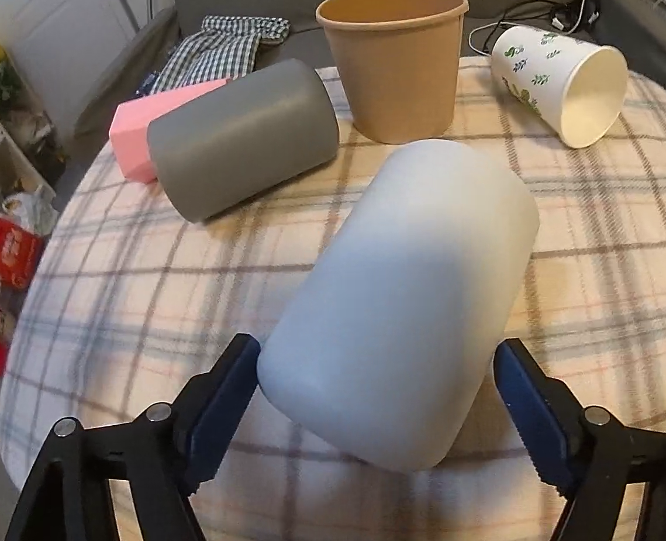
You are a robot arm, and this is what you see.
In camera coordinates, the pale blue cup at 403,300 has a depth of 10 centimetres.
Measured from the camera, the closer of the spot at pixel 631,140 and the spot at pixel 299,498 is the spot at pixel 299,498.
The depth of the spot at pixel 247,274 is 20 centimetres.
The camera depth at the spot at pixel 213,350 is 18 centimetres.
The spot at pixel 629,373 is at a depth of 12 centimetres.
From where the picture was taken, the spot at pixel 310,76 is about 18 centimetres away.
From the lens, the spot at pixel 85,349 is about 20 centimetres away.
